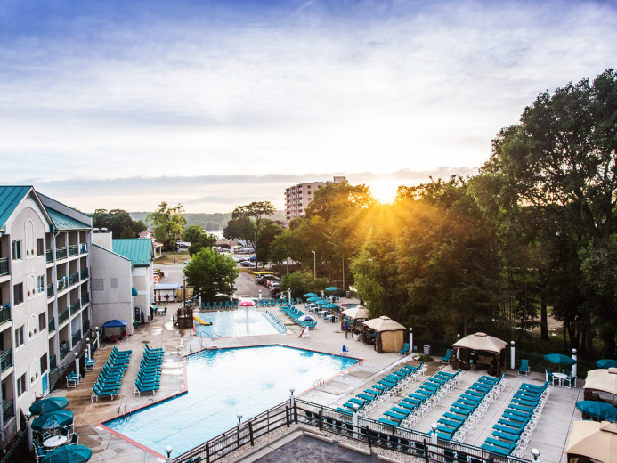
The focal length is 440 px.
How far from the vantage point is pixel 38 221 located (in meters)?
22.5

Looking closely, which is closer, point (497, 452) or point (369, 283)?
point (497, 452)

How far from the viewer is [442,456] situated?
578 inches

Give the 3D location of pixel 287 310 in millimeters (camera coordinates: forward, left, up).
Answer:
(45157, 2165, -8079)

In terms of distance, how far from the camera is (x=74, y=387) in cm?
2390

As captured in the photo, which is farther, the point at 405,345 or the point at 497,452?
the point at 405,345

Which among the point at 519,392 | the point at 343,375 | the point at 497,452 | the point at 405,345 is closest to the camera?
the point at 497,452

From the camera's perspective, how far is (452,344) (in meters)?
28.1

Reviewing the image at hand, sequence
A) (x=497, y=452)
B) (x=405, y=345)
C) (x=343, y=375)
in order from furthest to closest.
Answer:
(x=405, y=345)
(x=343, y=375)
(x=497, y=452)

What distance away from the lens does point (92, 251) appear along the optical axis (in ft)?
113

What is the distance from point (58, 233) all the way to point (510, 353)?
2750 centimetres

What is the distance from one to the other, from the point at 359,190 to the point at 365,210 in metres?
13.3

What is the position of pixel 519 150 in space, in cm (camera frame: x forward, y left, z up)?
(2519, -1222, 466)

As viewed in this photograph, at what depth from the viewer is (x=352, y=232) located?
57.4 metres

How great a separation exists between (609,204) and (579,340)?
49.4 ft

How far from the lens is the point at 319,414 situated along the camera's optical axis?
18.0 m

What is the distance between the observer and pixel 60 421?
16914 mm

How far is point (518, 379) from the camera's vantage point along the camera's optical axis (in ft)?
79.5

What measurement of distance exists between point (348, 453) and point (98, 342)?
2365 cm

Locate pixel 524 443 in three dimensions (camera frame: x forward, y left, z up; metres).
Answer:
(16.56, -8.24, -8.08)

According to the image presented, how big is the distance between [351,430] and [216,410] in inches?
318

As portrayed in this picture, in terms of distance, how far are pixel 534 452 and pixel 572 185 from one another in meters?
15.5

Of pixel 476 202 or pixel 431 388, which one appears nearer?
pixel 431 388
